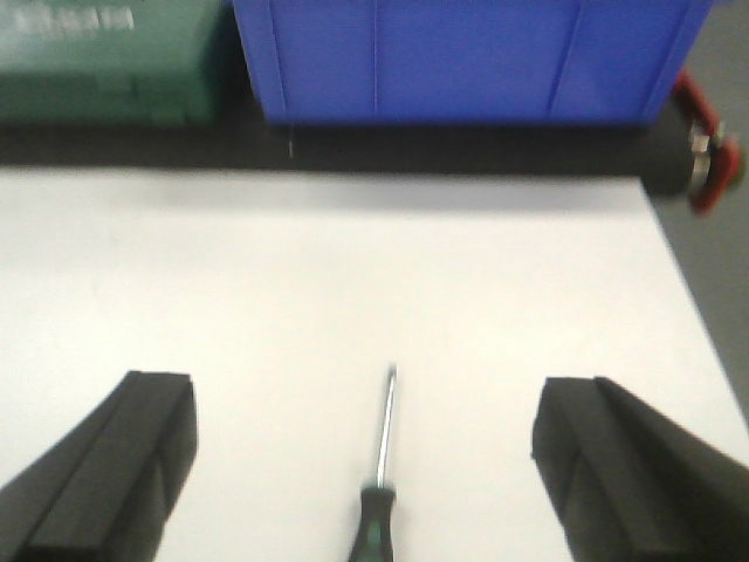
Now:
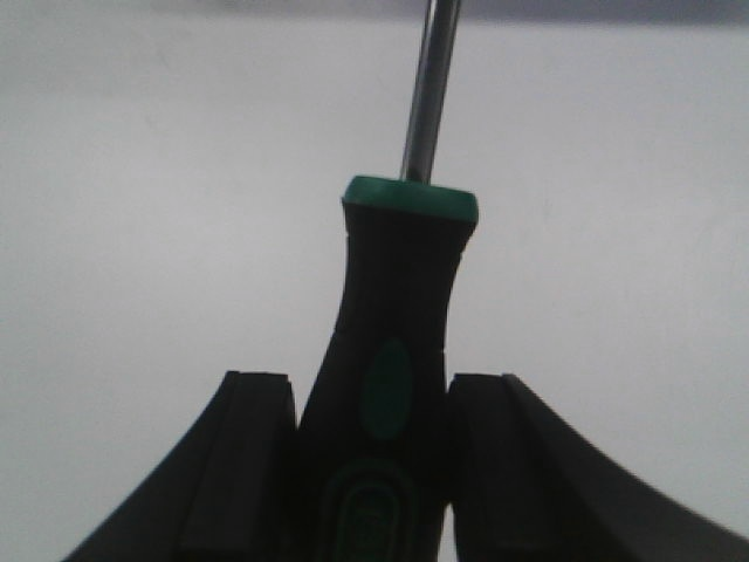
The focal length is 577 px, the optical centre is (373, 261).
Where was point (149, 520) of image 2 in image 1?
on the gripper
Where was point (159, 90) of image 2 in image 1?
[110, 271]
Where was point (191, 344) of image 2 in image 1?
hidden
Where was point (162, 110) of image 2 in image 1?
[111, 288]
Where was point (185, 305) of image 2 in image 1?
hidden
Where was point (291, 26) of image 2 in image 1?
[230, 215]
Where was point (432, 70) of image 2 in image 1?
moved
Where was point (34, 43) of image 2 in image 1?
out of view
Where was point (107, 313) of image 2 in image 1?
hidden
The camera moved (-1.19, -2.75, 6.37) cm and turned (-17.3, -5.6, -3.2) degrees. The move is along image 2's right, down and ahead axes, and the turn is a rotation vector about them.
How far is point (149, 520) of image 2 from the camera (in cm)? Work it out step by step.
Match in image 1: it moves with the camera, so can't triangulate
Depth ≈ 7.1 cm
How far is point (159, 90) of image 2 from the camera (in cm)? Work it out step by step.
Match in image 1: (110, 271)
Lens distortion: small
Without the rotation = (110, 271) rotated by (17.3, 5.6, 3.2) degrees = (171, 82)
Shift in x = 171 - 159 = 12 px
Pixels from centre = 171 - 373 = -202 px
Depth = (focal length × move right - pixels from centre × move ahead) / shift = (577 × (-1.19) - (-202) × 6.37) / 12 = (-686.63 - (-1286.74)) / 12 = 600.11 / 12 = 50.0 cm
